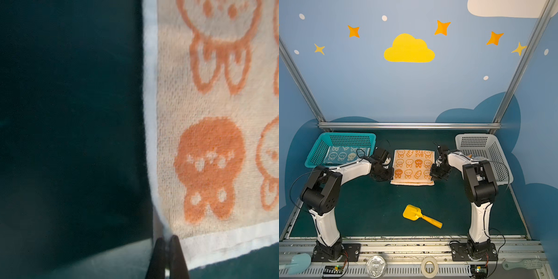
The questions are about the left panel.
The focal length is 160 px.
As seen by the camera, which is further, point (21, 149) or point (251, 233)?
point (251, 233)

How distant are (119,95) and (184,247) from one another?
10.1cm

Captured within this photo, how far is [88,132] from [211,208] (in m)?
0.089

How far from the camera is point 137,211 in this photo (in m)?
0.098

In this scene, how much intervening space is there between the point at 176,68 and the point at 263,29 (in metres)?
0.061

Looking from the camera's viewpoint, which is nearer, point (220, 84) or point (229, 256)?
point (220, 84)

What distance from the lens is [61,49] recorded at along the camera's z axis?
7.9 cm

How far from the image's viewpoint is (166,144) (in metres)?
0.091

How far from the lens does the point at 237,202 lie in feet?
0.331

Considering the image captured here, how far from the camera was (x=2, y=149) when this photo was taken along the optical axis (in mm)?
83

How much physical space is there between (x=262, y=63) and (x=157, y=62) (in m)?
0.068

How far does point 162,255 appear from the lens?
7.5cm

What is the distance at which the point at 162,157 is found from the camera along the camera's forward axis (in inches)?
3.60

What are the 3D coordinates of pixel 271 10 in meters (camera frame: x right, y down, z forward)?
(0.081, -0.074, 0.085)

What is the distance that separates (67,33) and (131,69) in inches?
1.17

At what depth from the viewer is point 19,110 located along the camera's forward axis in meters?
0.081

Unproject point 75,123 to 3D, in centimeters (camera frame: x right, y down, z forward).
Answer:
(-3.1, -0.7, 8.5)

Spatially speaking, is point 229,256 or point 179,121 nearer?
point 179,121

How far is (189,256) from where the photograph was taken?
0.340ft

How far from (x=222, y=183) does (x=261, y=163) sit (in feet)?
0.110

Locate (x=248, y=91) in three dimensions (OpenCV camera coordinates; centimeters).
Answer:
(7.0, -2.9, 9.0)
